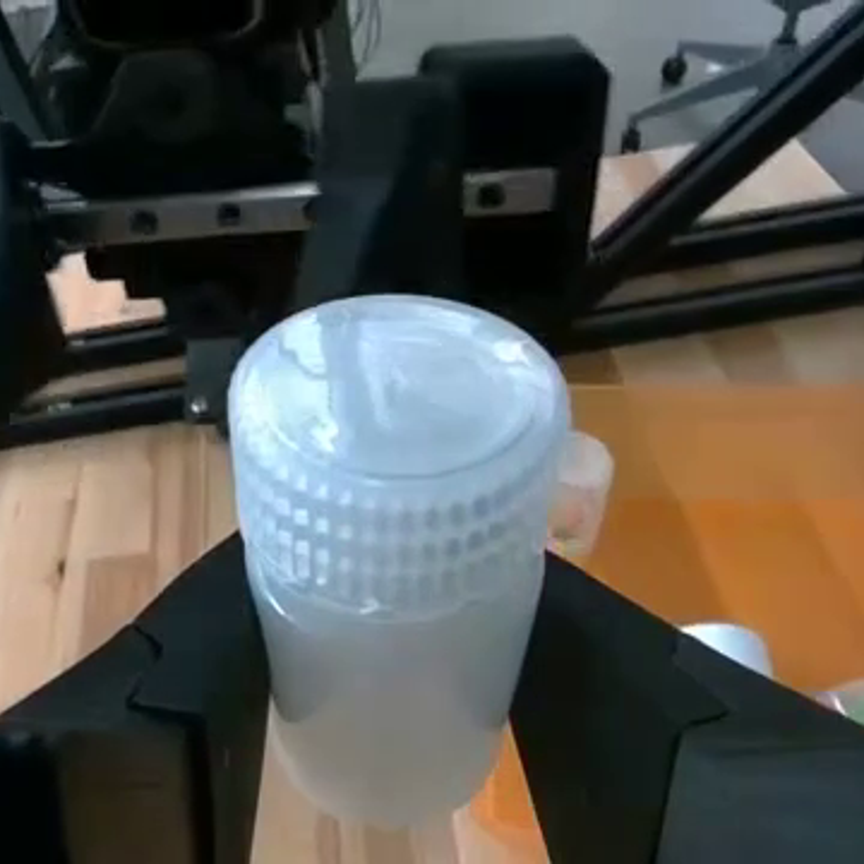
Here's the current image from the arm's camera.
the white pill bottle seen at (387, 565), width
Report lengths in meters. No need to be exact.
0.03 m
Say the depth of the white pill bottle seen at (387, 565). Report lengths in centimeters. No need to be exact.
7 cm
